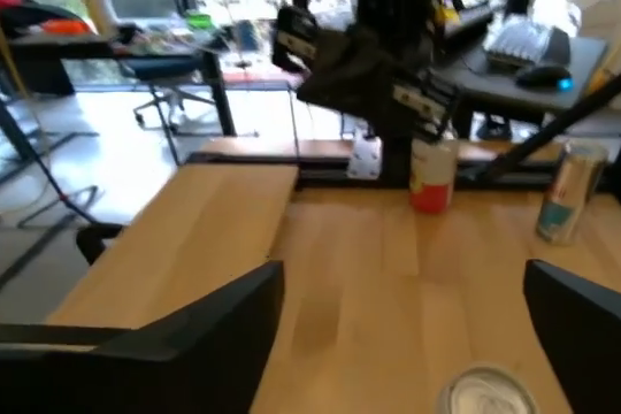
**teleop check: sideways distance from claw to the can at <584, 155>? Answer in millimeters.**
right: 251 millimeters

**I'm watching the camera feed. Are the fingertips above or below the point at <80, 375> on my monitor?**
above

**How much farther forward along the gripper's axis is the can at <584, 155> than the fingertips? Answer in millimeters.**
roughly 342 millimeters

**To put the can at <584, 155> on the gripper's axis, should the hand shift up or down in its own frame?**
down

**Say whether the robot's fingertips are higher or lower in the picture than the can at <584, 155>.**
lower

